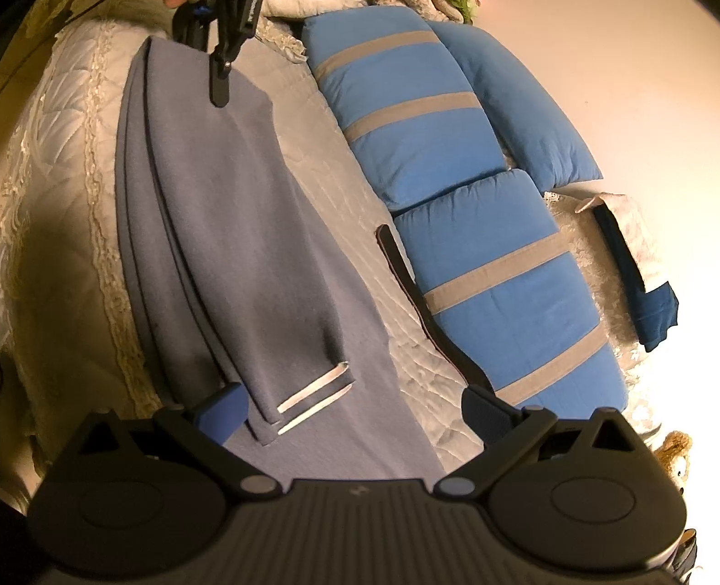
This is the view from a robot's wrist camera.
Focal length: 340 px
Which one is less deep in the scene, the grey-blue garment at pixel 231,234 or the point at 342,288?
grey-blue garment at pixel 231,234
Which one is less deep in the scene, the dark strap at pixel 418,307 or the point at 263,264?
point at 263,264
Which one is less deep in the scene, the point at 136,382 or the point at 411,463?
point at 136,382
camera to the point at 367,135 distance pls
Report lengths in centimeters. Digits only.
65.5
